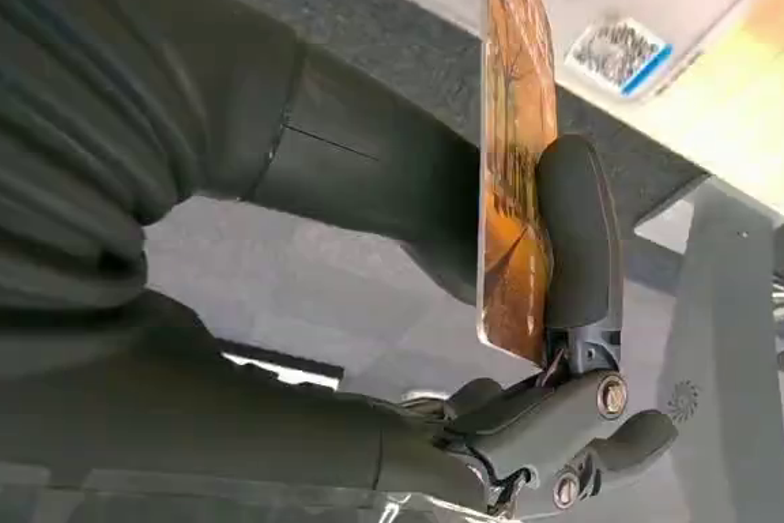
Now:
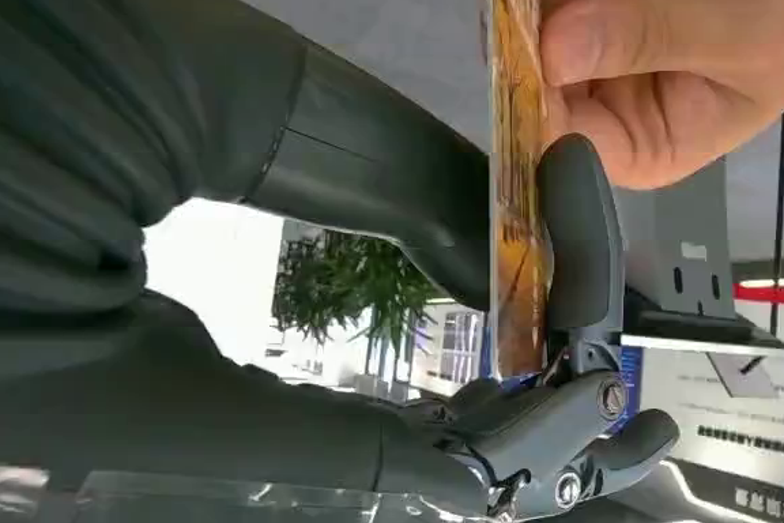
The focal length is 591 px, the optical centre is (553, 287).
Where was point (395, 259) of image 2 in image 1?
out of view
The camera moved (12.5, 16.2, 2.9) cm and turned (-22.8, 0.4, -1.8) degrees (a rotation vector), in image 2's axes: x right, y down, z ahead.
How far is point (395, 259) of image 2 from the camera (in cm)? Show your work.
In image 1: out of view, so can't triangulate
Depth by eye ≈ 285.2 cm
